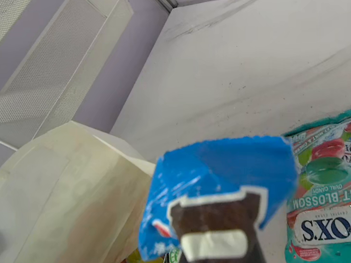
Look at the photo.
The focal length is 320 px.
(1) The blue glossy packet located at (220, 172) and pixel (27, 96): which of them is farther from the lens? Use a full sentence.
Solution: Out of the blue glossy packet located at (220, 172) and pixel (27, 96), the one further from the camera is pixel (27, 96).
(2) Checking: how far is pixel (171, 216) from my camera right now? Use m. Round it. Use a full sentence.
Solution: Seen from the camera, pixel (171, 216) lies at a depth of 0.09 m.
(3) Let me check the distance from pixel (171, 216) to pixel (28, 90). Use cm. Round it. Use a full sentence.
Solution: The 3D distance between pixel (171, 216) and pixel (28, 90) comes to 65 cm.
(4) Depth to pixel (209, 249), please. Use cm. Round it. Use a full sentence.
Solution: The range from the camera to pixel (209, 249) is 8 cm.
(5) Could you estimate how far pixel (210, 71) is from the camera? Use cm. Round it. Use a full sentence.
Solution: From the viewpoint of this photo, pixel (210, 71) is 65 cm away.
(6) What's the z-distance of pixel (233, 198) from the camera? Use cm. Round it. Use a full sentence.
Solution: In camera coordinates, pixel (233, 198) has a depth of 8 cm.
